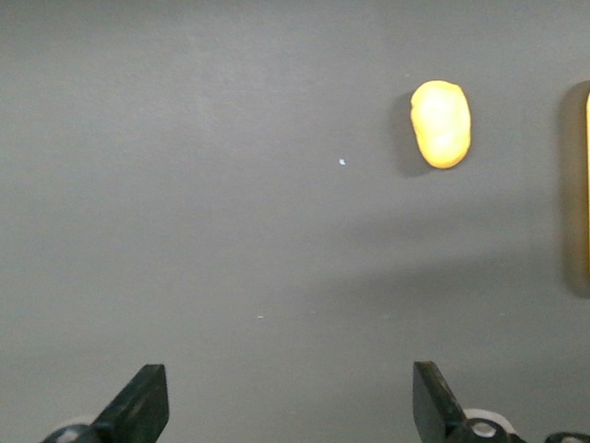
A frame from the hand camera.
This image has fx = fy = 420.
more distant: the point at 237,193 or the potato near 442,124: point at 237,193
true distance the potato near 442,124 to the point at 463,383 (millimetres): 341
distant one of the point at 44,351, the point at 544,233: point at 44,351
the point at 520,173 camera range (millimetres): 484
the point at 574,442 depth from viewpoint (millimetres): 94
less depth (the point at 463,383 vs the point at 573,81): point at 573,81
